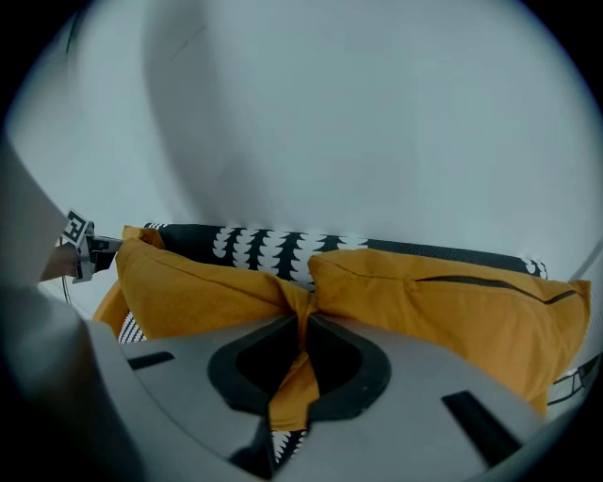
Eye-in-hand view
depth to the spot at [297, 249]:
22.9 cm.
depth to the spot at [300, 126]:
14.0 cm.
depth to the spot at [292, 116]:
13.3 cm.
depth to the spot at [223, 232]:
29.4 cm.
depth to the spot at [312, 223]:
22.9 cm.
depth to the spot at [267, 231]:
26.5 cm.
